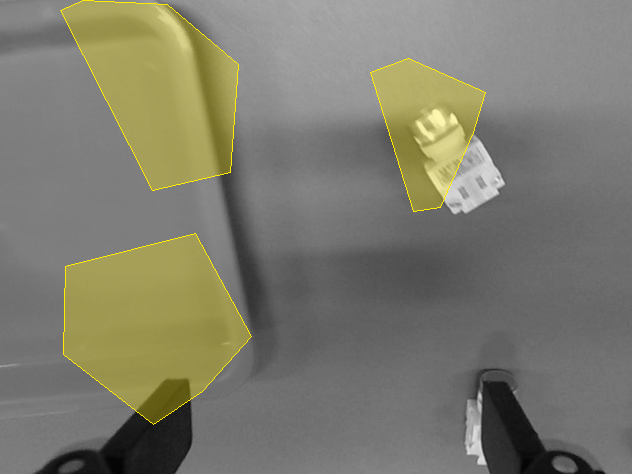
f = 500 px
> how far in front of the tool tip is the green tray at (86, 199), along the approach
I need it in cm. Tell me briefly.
The axial distance from the jaws to the green tray at (86, 199) is 16.9 cm.
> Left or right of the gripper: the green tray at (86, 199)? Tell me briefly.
The green tray at (86, 199) lies to the gripper's left.
